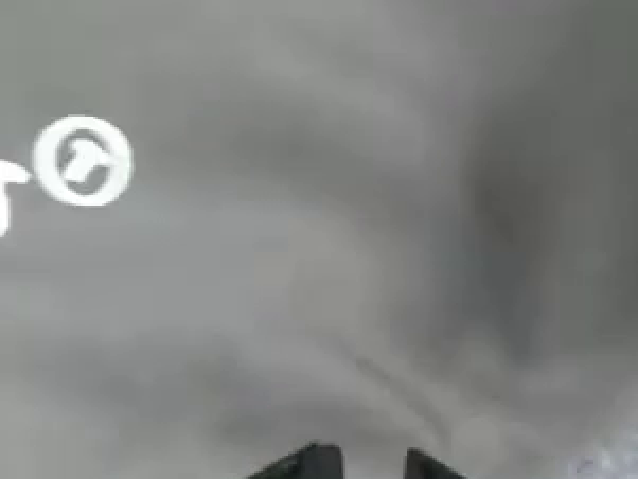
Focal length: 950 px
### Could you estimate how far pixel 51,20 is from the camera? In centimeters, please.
14.9

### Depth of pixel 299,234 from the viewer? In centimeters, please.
14.8

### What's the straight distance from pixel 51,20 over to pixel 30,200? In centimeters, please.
2.7

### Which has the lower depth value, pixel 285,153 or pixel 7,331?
pixel 285,153

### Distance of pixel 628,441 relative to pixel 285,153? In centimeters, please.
8.1

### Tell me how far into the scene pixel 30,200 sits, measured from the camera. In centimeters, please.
15.4

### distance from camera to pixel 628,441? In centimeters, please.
16.6

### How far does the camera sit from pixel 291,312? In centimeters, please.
15.5

